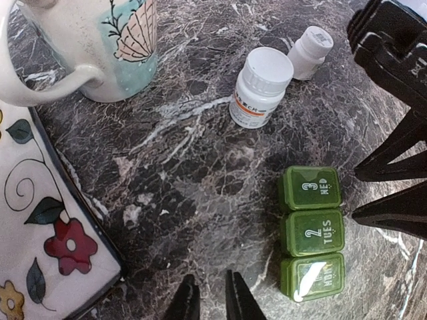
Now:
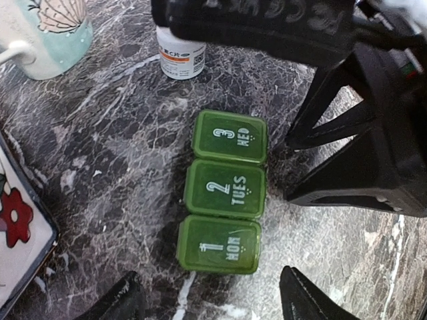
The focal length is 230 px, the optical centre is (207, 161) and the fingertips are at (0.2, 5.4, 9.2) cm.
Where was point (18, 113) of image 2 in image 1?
[72, 134]
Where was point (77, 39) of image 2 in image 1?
[146, 69]
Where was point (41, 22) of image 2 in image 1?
[117, 49]
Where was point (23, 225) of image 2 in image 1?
[82, 256]
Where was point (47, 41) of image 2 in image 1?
[118, 69]
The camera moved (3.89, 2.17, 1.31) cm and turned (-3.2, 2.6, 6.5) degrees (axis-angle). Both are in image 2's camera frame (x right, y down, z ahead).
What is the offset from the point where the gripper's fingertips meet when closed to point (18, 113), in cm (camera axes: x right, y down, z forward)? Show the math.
In image 1: (72, 134)
Lens distortion: too large to triangulate
Depth by eye ≈ 14.0 cm
Right of the camera ≈ -15.5 cm
Down from the camera ≈ -3.9 cm
Offset = (right, down, depth) − fingertips = (-15.5, -3.9, 14.0) − (0.2, 5.4, 9.2) = (-15.7, -9.3, 4.8) cm
Between the fingers? no
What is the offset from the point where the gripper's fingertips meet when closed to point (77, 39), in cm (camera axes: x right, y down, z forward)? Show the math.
In image 1: (146, 69)
Lens distortion: too large to triangulate
Depth by eye ≈ 13.9 cm
Right of the camera ≈ -10.0 cm
Down from the camera ≈ -9.3 cm
Offset = (right, down, depth) − fingertips = (-10.0, -9.3, 13.9) − (0.2, 5.4, 9.2) = (-10.2, -14.7, 4.7) cm
Between the fingers? no
